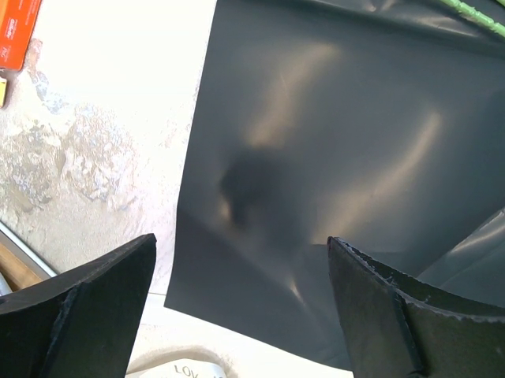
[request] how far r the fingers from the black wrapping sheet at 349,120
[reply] roughly 129 millimetres
